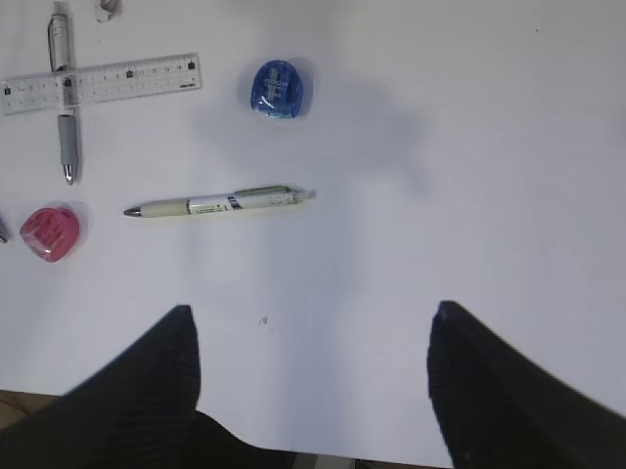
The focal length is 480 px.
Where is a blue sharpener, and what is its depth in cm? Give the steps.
Location: (276, 88)
Opposite edges: (276, 60), (276, 117)
Size in the image = 117 - 60 = 57 px
Real size ≈ 4.2 cm
Distance from the camera = focal length * real size / size in the image = 480 * 4.2 / 57 = 35.4 cm
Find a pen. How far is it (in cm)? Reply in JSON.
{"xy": [220, 204], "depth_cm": 36.7}
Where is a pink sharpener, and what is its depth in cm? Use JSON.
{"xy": [49, 232], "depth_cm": 37.8}
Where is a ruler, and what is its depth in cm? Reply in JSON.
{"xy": [103, 82], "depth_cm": 39.1}
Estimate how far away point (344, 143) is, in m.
0.365
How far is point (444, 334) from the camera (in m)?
0.105
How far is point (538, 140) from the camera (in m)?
0.345
